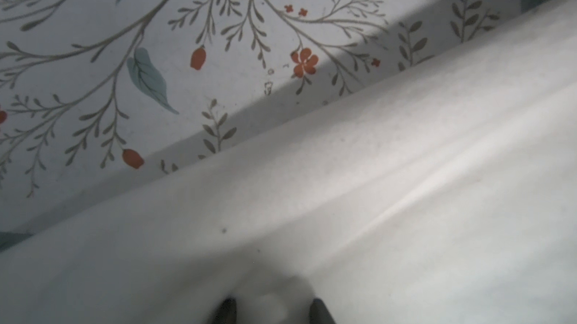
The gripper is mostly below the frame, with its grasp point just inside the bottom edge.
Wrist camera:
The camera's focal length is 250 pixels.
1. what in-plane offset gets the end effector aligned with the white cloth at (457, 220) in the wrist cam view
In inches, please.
That's 3 inches right and 1 inch up.
